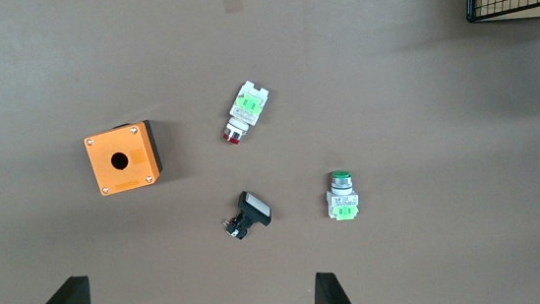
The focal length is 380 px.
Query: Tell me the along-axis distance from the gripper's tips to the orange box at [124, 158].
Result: about 0.323 meters
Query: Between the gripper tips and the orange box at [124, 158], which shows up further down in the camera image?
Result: the gripper tips
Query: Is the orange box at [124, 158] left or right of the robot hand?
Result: left
